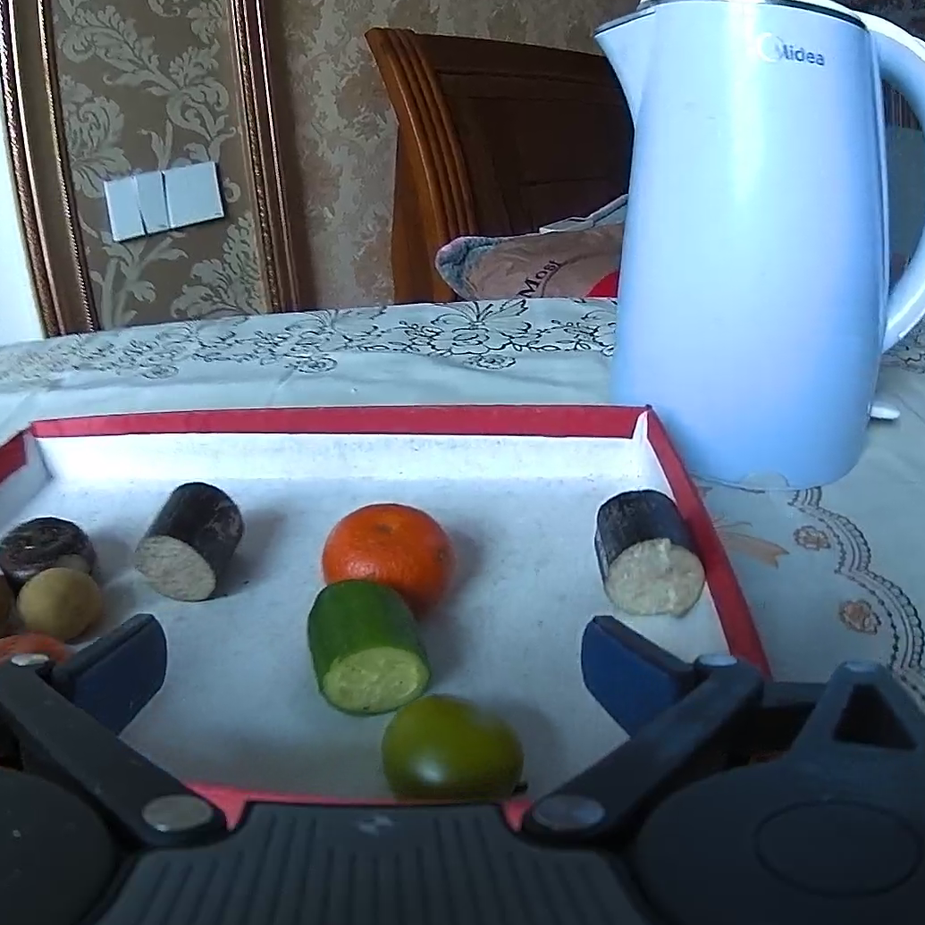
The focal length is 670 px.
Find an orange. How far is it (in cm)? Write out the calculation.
Position in the image: (395, 544)
Edge pixels: (330, 531), (451, 573)
Size in pixels = sqrt((451 - 330)**2 + (573 - 531)**2) = 128 px
True size ~ 4.3 cm
Depth = focal length * true size / size in pixels = 670 * 4.3 / 128 = 22.5 cm
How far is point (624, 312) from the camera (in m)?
0.323
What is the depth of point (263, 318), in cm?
57.7
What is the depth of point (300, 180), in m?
1.060
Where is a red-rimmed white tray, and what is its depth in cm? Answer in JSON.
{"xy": [515, 480], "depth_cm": 29.2}
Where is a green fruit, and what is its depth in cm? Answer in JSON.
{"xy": [445, 751], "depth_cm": 14.5}
